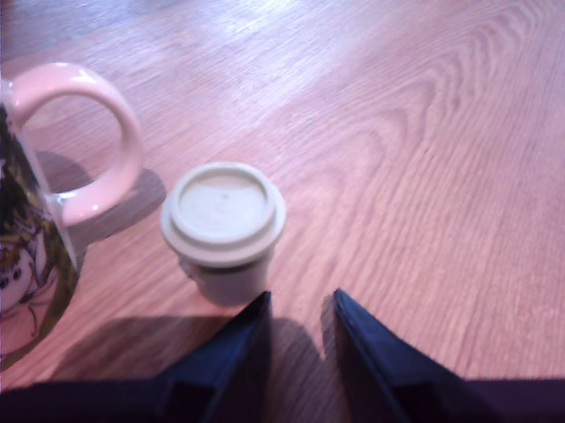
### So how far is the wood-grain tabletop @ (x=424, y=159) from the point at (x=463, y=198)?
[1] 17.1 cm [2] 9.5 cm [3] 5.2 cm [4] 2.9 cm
4

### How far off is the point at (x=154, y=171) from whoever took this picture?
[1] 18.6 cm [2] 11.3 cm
1

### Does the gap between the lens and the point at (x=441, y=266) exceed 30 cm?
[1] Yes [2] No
2

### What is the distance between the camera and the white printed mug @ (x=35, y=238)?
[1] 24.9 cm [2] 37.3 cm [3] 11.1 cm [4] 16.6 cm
3

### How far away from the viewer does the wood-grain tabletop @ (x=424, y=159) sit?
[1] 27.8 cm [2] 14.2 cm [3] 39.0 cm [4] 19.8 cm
4

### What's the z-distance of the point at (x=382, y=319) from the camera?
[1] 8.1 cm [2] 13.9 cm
2

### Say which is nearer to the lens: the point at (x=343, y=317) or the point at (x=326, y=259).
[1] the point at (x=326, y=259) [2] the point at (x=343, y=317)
2

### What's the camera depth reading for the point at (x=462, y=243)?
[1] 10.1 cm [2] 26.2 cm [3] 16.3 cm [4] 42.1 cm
3

